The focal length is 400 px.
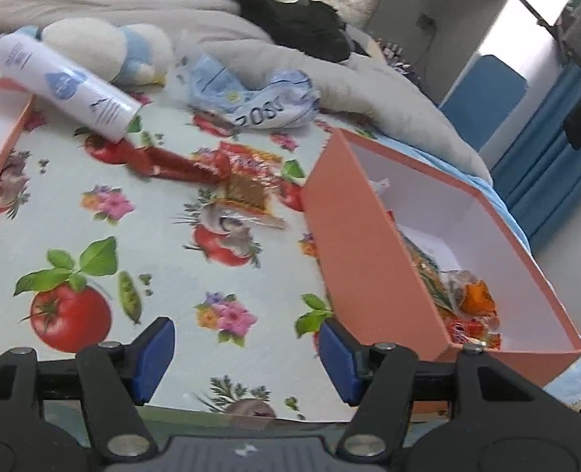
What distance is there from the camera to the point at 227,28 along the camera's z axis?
29.10 inches

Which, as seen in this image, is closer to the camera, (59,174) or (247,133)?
(59,174)

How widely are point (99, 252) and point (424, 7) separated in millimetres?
2362

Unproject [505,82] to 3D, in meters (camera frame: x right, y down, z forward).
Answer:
(1.080, -0.742, 1.663)

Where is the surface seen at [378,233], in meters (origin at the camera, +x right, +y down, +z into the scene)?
(0.086, -0.003, 0.386)

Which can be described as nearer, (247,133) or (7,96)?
(7,96)

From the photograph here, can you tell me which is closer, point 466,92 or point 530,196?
point 466,92

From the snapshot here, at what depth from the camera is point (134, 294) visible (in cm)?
32.9

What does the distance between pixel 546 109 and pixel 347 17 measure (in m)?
1.41

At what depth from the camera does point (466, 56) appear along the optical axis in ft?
6.08

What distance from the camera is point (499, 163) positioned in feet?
8.00

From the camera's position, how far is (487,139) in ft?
5.77

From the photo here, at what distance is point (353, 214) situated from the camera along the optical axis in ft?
1.43

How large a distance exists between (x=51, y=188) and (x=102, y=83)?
152mm

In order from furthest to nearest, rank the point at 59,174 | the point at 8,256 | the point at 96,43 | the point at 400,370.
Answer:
the point at 96,43 > the point at 59,174 > the point at 8,256 > the point at 400,370

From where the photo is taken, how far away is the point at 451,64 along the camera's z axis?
195.0 centimetres

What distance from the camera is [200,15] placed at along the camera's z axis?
70.5 centimetres

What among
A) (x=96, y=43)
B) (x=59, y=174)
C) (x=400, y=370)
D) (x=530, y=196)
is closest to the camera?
(x=400, y=370)

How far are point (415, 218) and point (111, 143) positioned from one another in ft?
1.59

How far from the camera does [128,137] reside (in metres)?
0.49

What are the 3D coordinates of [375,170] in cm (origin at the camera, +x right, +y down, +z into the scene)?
(12.6, -9.5, 57.6)

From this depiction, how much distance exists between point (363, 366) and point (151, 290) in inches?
10.98

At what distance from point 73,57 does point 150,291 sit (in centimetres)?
33.5
